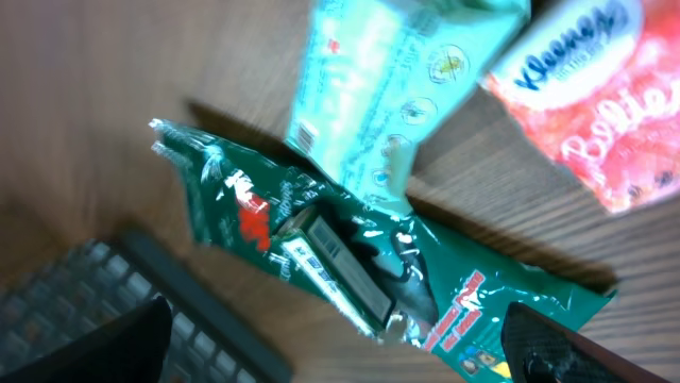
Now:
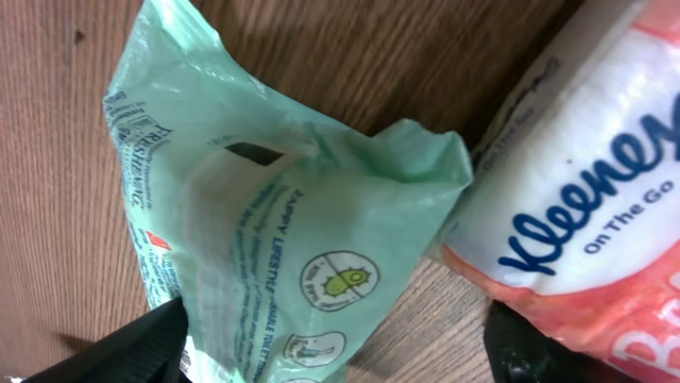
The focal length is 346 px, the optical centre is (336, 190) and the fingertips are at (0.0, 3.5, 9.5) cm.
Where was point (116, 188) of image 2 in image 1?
out of view
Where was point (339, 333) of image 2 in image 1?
[433, 103]
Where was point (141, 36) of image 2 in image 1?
out of view
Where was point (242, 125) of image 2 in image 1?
out of view
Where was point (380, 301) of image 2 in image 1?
[462, 85]
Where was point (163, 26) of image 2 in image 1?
out of view
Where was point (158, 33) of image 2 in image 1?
out of view
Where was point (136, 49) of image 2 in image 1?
out of view
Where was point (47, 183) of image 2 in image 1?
out of view
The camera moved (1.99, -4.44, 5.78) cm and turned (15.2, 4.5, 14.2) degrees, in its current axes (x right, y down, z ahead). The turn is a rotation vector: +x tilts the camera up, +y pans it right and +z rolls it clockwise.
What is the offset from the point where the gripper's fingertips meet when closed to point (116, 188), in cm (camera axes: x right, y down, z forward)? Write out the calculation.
Match in image 1: out of view, so can't triangulate
Depth ~ 11.8 cm
Right of the camera = (x - centre x) * depth / focal length = (116 - 336) * 11.8 / 346 = -7.5 cm
Down from the camera = (y - centre y) * depth / focal length = (188 - 190) * 11.8 / 346 = -0.1 cm
Offset = (right, down, depth) - fingertips = (-7.5, -0.1, 11.8) - (0.0, 3.5, 9.5) = (-7.5, -3.6, 2.3) cm
Between the fingers? no
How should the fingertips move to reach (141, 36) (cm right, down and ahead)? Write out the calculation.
Match in image 1: out of view, so can't triangulate
Depth ~ 7.9 cm
Right of the camera = (x - centre x) * depth / focal length = (141 - 336) * 7.9 / 346 = -4.5 cm
Down from the camera = (y - centre y) * depth / focal length = (36 - 190) * 7.9 / 346 = -3.5 cm
Offset = (right, down, depth) - fingertips = (-4.5, -3.5, 7.9) - (0.0, 3.5, 9.5) = (-4.5, -7.0, -1.6) cm
Between the fingers? no
